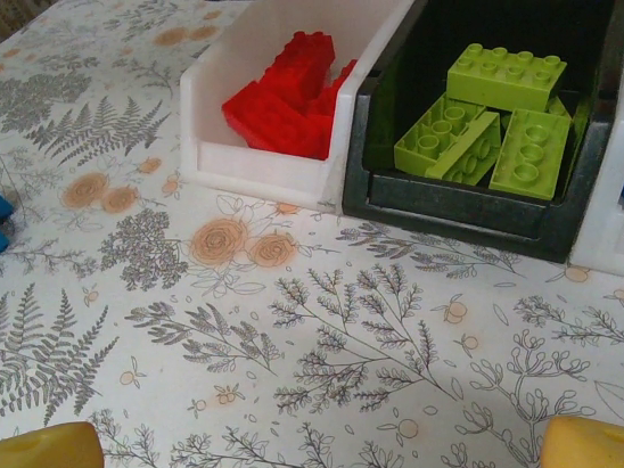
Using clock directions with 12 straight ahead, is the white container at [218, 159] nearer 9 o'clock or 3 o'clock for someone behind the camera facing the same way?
9 o'clock
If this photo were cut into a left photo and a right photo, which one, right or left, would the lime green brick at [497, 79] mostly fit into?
right
